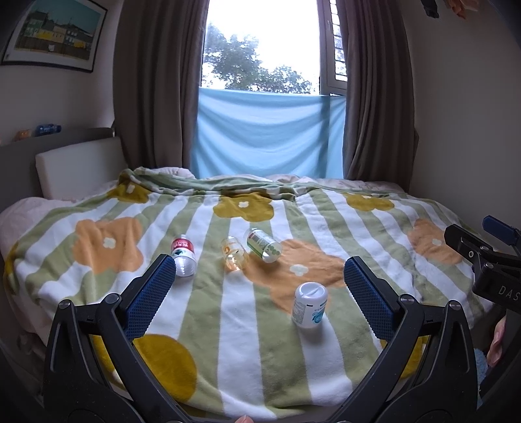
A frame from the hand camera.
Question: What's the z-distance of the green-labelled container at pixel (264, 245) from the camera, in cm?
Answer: 50.0

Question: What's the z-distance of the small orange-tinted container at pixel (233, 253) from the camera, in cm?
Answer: 47.8

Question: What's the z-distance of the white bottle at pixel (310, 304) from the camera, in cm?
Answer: 30.5

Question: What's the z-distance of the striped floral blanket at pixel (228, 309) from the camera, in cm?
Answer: 35.6

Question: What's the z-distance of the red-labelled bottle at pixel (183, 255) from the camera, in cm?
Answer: 43.2

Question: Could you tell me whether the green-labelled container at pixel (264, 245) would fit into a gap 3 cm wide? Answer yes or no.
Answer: No

